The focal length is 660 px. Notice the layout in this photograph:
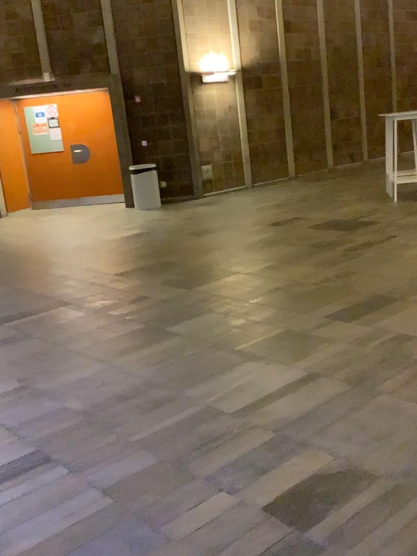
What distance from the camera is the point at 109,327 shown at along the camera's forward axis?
4731mm

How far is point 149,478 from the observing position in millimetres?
2712

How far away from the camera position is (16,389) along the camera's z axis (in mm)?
3802

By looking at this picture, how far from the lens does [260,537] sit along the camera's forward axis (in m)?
2.27

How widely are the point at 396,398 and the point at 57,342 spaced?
7.76ft

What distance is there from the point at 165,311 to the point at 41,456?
2.06m

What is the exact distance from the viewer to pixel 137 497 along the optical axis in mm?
2592

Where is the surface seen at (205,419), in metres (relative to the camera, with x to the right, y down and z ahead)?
(-0.01, 0.68, 3.18)

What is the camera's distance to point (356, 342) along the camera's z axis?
392cm

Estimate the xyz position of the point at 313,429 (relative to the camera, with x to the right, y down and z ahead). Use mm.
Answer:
(469, 677, 2958)

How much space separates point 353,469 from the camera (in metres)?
2.60

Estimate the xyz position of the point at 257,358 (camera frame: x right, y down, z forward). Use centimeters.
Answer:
(29, 47, 388)

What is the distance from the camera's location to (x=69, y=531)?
242cm

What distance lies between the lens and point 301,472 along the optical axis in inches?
103
